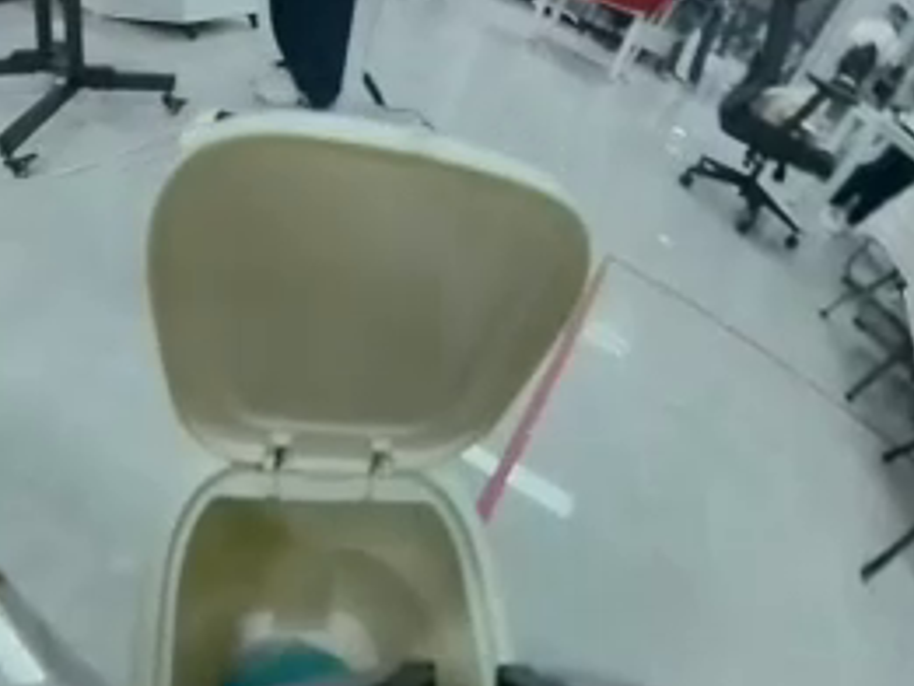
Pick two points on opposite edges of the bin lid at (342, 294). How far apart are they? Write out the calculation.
Physical span: about 18.0 cm
Endpoints: (149, 273), (567, 319)
Span in pixels = sqrt((567 - 149)^2 + (319 - 273)^2) = 421 px
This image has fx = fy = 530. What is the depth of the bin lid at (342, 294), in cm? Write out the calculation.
Distance = focal length * physical span / span in pixels = 530 * 18.0 / 421 = 22.7 cm
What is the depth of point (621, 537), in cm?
88.9
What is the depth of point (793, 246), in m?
2.296
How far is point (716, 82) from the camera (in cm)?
477.4
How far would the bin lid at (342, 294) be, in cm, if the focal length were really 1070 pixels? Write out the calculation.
Distance = focal length * physical span / span in pixels = 1070 * 18.0 / 421 = 45.7 cm
